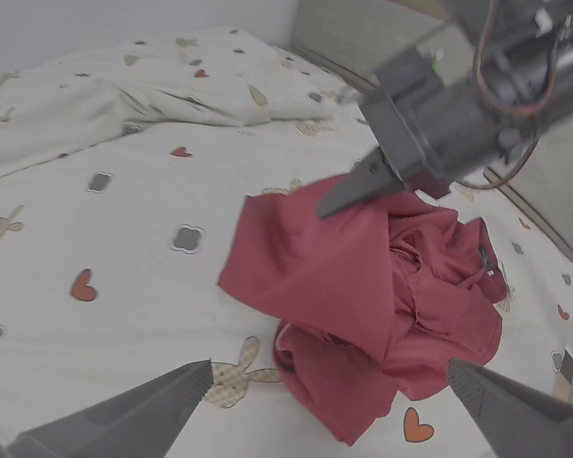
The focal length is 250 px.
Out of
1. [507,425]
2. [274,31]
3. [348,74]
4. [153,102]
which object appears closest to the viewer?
[507,425]

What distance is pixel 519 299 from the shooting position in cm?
33.1

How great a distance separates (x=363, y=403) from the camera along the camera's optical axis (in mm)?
171

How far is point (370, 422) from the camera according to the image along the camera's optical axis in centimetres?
16.8

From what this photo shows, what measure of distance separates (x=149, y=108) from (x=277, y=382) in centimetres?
51.1

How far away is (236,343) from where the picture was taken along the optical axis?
0.803 feet

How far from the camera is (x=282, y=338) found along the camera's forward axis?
21.0 cm

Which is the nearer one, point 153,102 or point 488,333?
point 488,333

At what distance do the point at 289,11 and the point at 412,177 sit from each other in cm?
125.3

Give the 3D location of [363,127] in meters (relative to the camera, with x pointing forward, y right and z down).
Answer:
(0.619, 0.197, -0.272)

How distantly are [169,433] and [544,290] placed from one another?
64.9 centimetres

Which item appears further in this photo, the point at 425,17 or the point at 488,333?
the point at 425,17

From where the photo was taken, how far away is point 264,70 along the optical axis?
1.934 feet

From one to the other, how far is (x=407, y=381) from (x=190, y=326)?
0.753 feet

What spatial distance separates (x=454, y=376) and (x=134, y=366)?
0.882 ft

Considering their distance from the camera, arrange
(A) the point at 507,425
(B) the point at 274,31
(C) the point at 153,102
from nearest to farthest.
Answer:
(A) the point at 507,425 < (C) the point at 153,102 < (B) the point at 274,31

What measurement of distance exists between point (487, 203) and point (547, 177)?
0.676 feet

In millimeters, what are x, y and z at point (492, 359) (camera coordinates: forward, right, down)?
(255, 288, 187)

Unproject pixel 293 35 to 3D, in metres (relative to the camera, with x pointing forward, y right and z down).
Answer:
(1.049, 0.003, -0.934)

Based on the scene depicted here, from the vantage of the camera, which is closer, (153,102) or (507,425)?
(507,425)

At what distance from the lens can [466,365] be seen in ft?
0.217

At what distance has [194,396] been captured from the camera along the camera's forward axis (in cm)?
8.1

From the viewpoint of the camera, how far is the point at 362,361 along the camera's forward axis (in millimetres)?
189
